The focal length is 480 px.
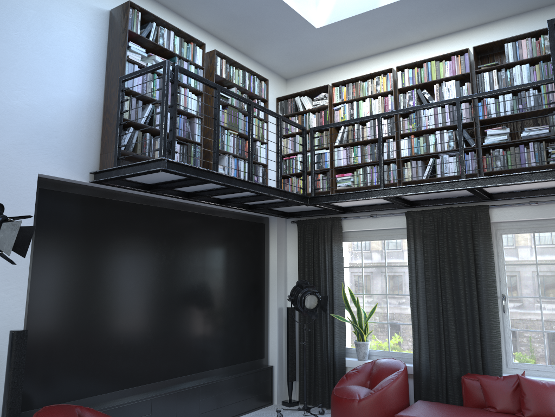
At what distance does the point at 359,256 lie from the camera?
20.6 feet

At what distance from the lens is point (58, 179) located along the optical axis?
416 centimetres

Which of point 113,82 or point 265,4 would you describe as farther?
point 265,4

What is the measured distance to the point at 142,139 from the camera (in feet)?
14.8

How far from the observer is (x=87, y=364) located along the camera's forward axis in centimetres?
421

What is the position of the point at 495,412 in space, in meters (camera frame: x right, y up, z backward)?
(2.01, -2.05, -4.43)

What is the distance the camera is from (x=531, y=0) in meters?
5.16

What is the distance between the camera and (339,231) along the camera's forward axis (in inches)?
245

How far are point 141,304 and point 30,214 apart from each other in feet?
4.78

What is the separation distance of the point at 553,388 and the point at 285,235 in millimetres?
3594

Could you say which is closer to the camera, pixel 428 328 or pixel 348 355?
pixel 428 328

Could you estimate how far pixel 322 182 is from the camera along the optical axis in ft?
20.6

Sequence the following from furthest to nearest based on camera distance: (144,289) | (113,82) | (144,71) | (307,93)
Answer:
(307,93) > (144,289) > (113,82) > (144,71)

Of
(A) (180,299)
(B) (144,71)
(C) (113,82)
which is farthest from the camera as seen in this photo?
(A) (180,299)

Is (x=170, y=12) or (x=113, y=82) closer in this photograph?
(x=113, y=82)

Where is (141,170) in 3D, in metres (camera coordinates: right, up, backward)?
(-1.11, 0.15, -3.93)

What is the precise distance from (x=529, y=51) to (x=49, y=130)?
4.79 meters

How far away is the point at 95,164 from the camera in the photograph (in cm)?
435

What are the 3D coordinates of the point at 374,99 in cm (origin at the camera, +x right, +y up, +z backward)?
(123, 114, -610)

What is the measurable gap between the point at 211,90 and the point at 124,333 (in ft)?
8.88

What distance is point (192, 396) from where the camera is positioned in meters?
5.07

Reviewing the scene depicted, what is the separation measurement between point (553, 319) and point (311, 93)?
399 centimetres

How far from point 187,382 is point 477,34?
5146mm
